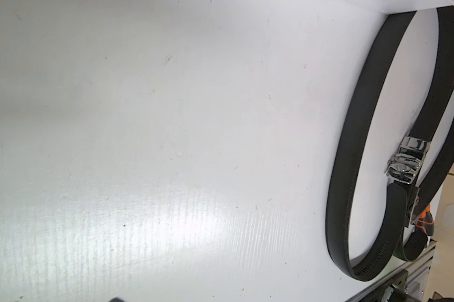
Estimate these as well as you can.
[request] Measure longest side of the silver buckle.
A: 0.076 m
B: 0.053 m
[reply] A
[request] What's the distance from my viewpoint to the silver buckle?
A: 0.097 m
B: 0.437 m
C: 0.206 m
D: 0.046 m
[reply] B
